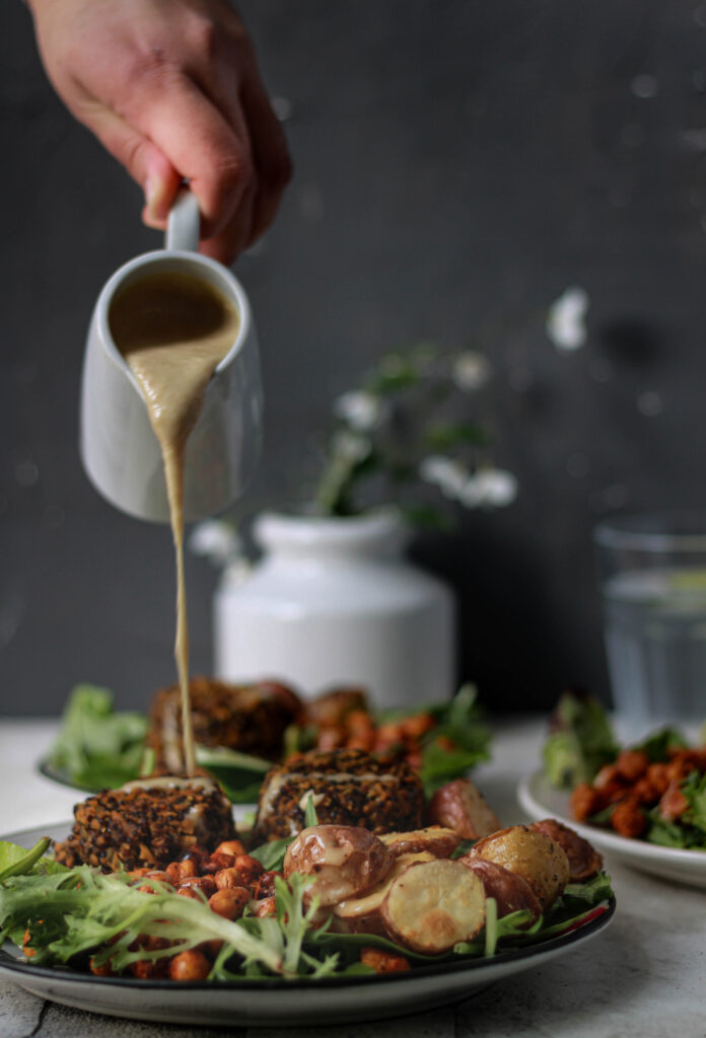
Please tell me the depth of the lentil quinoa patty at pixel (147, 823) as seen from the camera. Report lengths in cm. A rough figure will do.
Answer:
Around 64 centimetres.
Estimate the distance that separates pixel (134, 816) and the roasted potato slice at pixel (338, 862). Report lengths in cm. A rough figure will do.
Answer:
Around 9 centimetres.
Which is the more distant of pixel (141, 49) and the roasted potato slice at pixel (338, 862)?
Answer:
Pixel (141, 49).
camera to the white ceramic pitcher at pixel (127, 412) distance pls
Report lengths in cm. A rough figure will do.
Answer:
Around 72 centimetres.
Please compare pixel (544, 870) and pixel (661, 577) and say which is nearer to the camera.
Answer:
Pixel (544, 870).
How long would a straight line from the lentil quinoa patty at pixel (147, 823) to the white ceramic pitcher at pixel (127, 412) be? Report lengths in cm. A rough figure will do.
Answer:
Around 18 centimetres.
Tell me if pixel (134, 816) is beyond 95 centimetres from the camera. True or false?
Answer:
False.
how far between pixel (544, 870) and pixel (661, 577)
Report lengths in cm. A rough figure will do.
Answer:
Around 42 centimetres.
